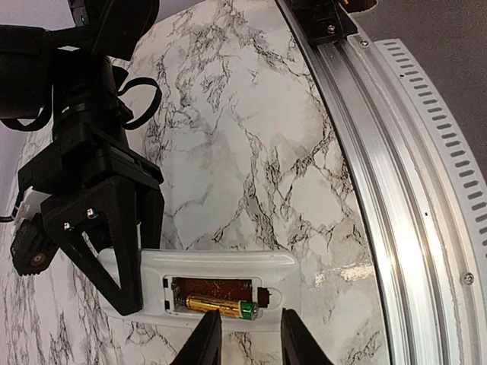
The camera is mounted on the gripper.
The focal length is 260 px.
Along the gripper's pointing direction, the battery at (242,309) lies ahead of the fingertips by 2.5 cm.
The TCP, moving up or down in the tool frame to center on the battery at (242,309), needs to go 2.4 cm down.
